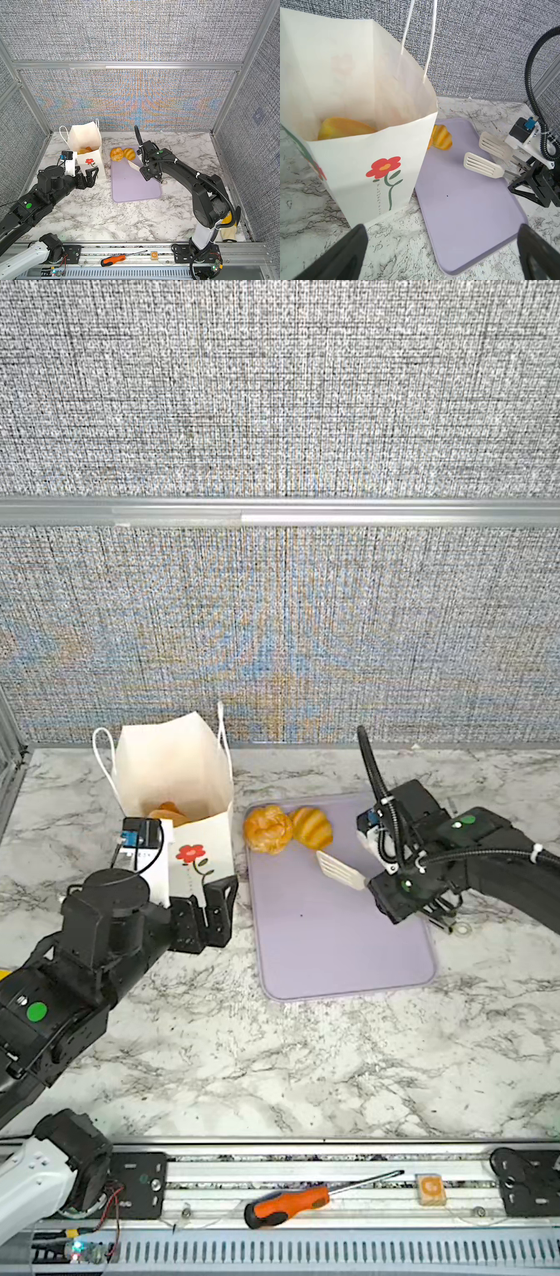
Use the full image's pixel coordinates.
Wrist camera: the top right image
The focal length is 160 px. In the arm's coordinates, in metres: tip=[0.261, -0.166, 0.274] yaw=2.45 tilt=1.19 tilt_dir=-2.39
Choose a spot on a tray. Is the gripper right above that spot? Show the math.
Tray: pixel (464, 218)
Spot straight below the gripper: (396, 265)
Gap right in the image ≈ 0.144 m
Gap up in the image ≈ 0.087 m
Image right, in the arm's axes = (cos(yaw), sin(yaw)) = (cos(2.45), sin(2.45)) = (-0.770, 0.638)
Image up, in the arm's axes = (-sin(yaw), cos(yaw)) = (-0.638, -0.770)
Move = gap right × image right + gap up × image up = 0.144 × (-0.770, 0.638) + 0.087 × (-0.638, -0.770) = (-0.166, 0.025) m
Goal = tip + move = (0.261, -0.166) + (-0.166, 0.025) = (0.095, -0.141) m
Length of the move = √((-0.166)² + 0.025²) = 0.168 m
Lined up (within 0.02 m)? 0.168 ≥ 0.02, so no
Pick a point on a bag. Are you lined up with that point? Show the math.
Bag: pixel (355, 157)
Spot straight below the gripper: (396, 265)
Gap right in the image ≈ -0.067 m
Gap up in the image ≈ 0.055 m
Image right, in the arm's axes = (cos(yaw), sin(yaw)) = (cos(2.45), sin(2.45)) = (-0.770, 0.638)
Image up, in the arm's axes = (-sin(yaw), cos(yaw)) = (-0.638, -0.770)
Move = gap right × image right + gap up × image up = -0.067 × (-0.770, 0.638) + 0.055 × (-0.638, -0.770) = (0.017, -0.085) m
Goal = tip + move = (0.261, -0.166) + (0.017, -0.085) = (0.278, -0.251) m
Length of the move = √(0.017² + (-0.085)²) = 0.087 m
Lined up (within 0.02 m)? 0.087 ≥ 0.02, so no
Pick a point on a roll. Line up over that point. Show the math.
Roll: pixel (441, 140)
Spot straight below the gripper: (396, 265)
Gap right in the image ≈ 0.078 m
Gap up in the image ≈ 0.270 m
Image right, in the arm's axes = (cos(yaw), sin(yaw)) = (cos(2.45), sin(2.45)) = (-0.770, 0.638)
Image up, in the arm's axes = (-sin(yaw), cos(yaw)) = (-0.638, -0.770)
Move = gap right × image right + gap up × image up = 0.078 × (-0.770, 0.638) + 0.270 × (-0.638, -0.770) = (-0.232, -0.158) m
Goal = tip + move = (0.261, -0.166) + (-0.232, -0.158) = (0.029, -0.324) m
Length of the move = √((-0.232)² + (-0.158)²) = 0.281 m
Lined up already (within 0.02 m)? 0.281 ≥ 0.02, so no
